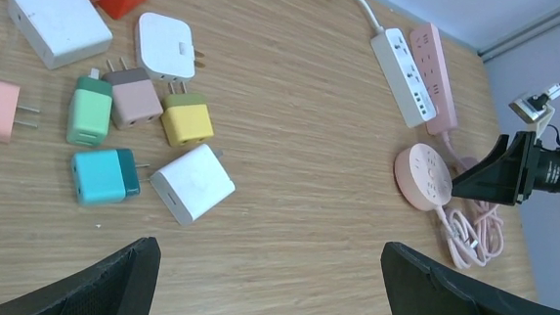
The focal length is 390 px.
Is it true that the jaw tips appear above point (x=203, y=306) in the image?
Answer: Yes.
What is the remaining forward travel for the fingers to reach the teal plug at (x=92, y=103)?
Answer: Roughly 166 mm.
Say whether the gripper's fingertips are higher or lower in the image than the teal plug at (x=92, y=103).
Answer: In the image, the gripper's fingertips appear lower than the teal plug at (x=92, y=103).
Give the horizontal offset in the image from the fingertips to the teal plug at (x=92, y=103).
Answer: Maybe 139 mm left.
